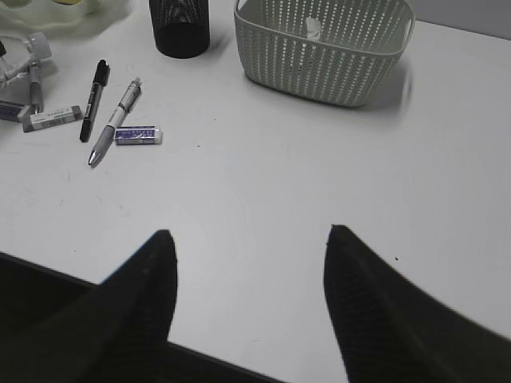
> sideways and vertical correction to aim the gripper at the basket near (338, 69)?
Slide 10.1 cm to the right and 0.0 cm up.
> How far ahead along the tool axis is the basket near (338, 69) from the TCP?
Around 34.9 cm forward.
